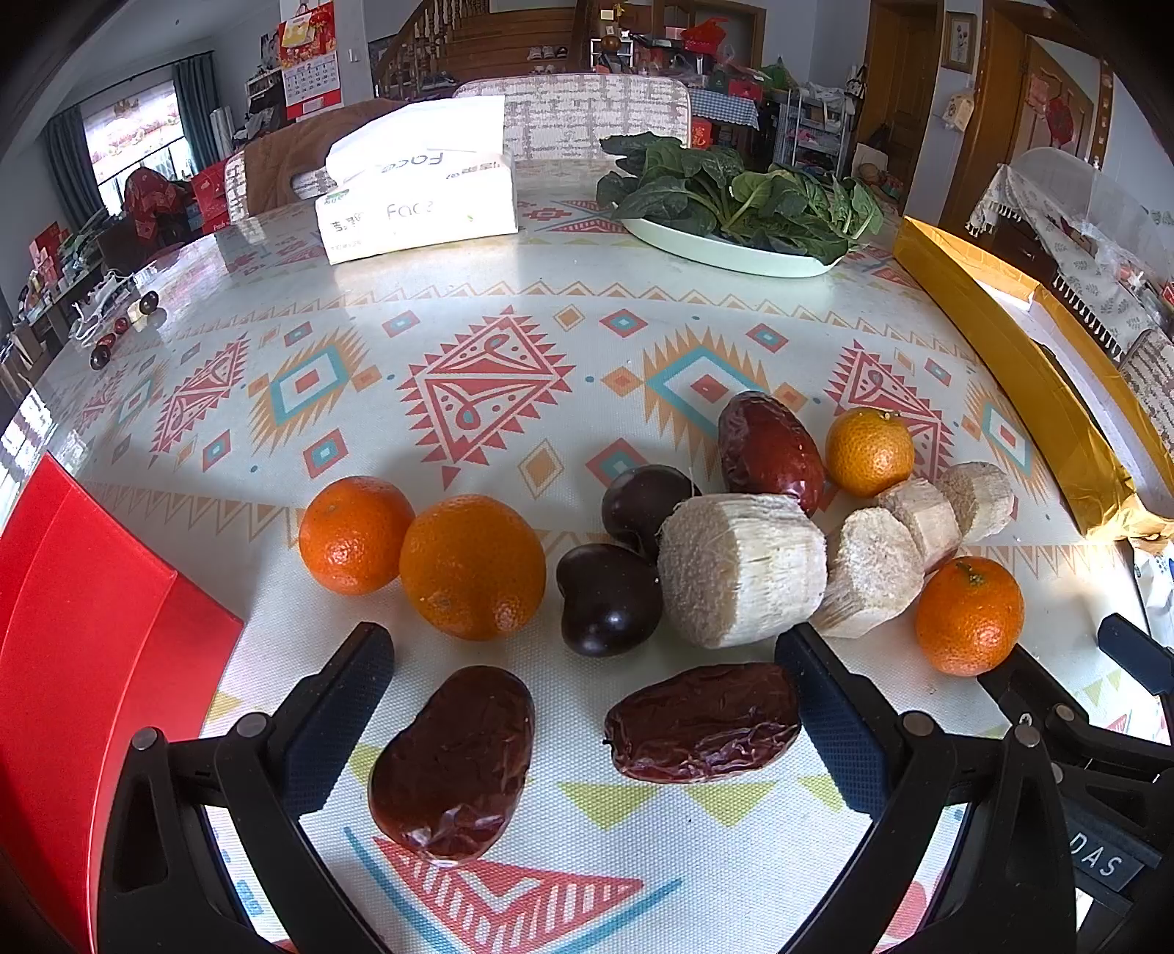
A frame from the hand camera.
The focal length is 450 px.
Edge to edge, how wide is the large orange near [470, 561]? Reply in plain English. Answer: Side to side, the width of the large orange near [470, 561] is about 3.4 centimeters.
From this vantage point, how far off is the large orange near [470, 561]? Reply in plain English. Answer: The depth of the large orange near [470, 561] is 9.3 centimeters.
